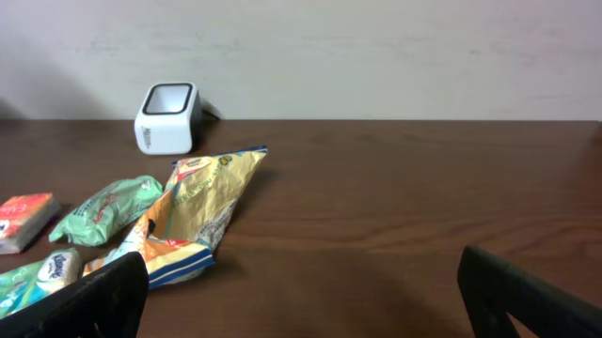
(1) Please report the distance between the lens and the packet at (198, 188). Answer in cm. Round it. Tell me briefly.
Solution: The depth is 32 centimeters.
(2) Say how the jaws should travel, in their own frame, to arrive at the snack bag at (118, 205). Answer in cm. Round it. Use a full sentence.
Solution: Move the gripper 21 centimeters to the left, 11 centimeters down and 22 centimeters forward.
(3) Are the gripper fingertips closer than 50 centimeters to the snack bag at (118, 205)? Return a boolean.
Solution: true
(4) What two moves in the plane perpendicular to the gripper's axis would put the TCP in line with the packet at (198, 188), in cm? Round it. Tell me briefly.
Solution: You'd move 11 centimeters to the left and 8 centimeters down.
